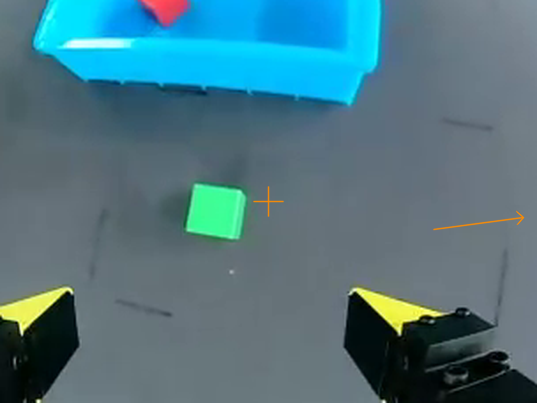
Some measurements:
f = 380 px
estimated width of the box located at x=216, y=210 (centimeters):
3.6
